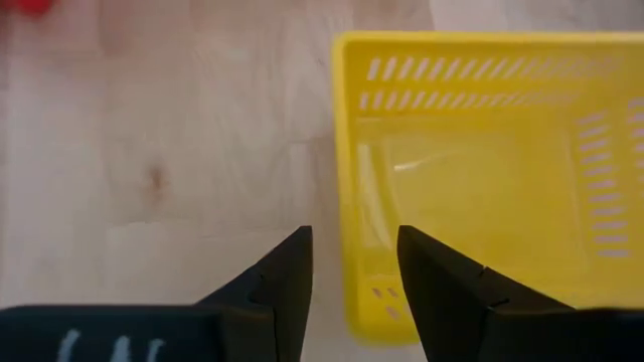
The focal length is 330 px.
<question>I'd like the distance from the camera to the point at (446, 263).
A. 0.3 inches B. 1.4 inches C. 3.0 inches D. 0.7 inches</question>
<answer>C. 3.0 inches</answer>
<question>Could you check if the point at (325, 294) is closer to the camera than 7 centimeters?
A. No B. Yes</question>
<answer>A. No</answer>
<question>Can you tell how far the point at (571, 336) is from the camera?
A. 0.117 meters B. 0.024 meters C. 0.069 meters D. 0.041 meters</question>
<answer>D. 0.041 meters</answer>
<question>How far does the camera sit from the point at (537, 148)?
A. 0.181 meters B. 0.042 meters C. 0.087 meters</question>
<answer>A. 0.181 meters</answer>
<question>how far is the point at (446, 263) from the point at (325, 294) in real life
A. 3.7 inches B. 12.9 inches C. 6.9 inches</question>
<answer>A. 3.7 inches</answer>
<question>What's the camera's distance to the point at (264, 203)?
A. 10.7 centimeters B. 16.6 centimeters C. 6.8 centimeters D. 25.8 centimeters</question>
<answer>B. 16.6 centimeters</answer>
